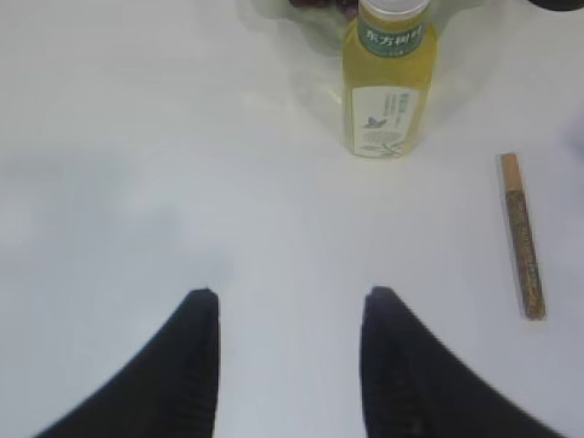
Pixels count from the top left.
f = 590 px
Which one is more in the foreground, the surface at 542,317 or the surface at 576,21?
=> the surface at 542,317
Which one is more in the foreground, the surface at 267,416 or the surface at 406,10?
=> the surface at 406,10
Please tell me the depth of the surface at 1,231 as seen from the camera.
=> around 20 inches
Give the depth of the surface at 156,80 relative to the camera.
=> around 21 inches
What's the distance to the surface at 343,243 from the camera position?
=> around 19 inches
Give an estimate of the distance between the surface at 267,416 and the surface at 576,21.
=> around 16 inches
